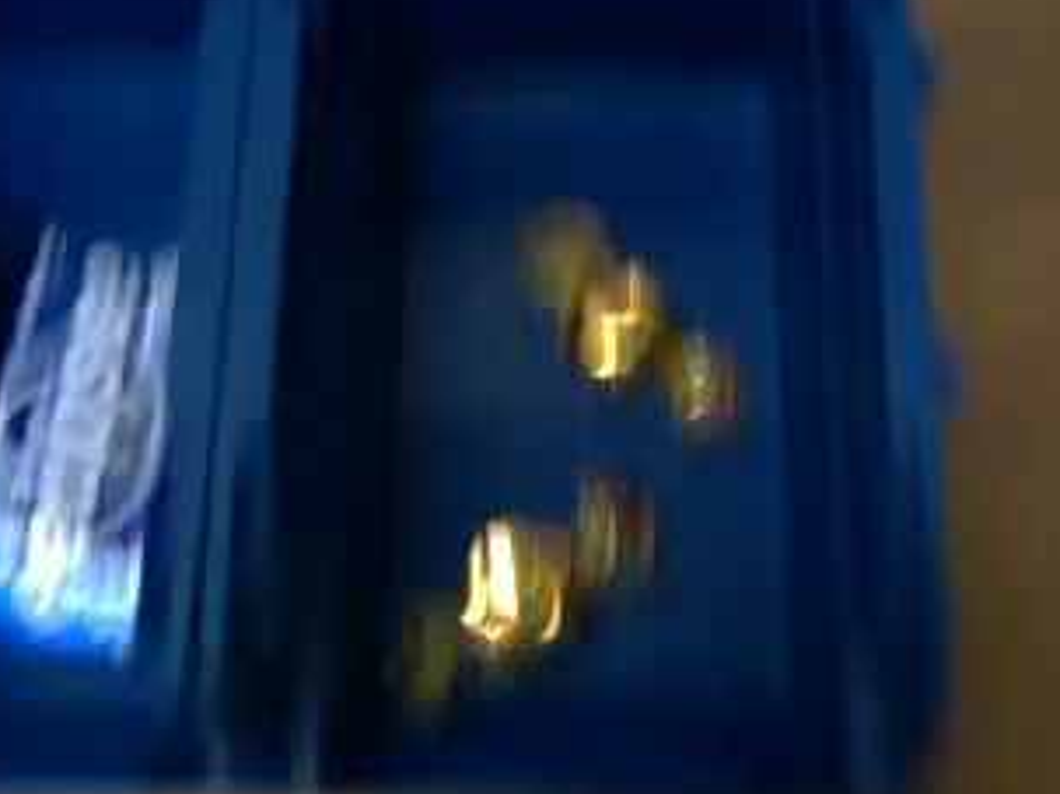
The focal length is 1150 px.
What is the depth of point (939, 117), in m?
0.265
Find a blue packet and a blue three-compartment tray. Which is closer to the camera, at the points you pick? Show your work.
Blue packet: at (64, 501), depth ≈ 19.5 cm
Blue three-compartment tray: at (281, 68), depth ≈ 16.3 cm
Depths: 16.3 < 19.5
Closer: blue three-compartment tray
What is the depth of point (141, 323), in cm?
20.4
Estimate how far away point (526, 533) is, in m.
0.228
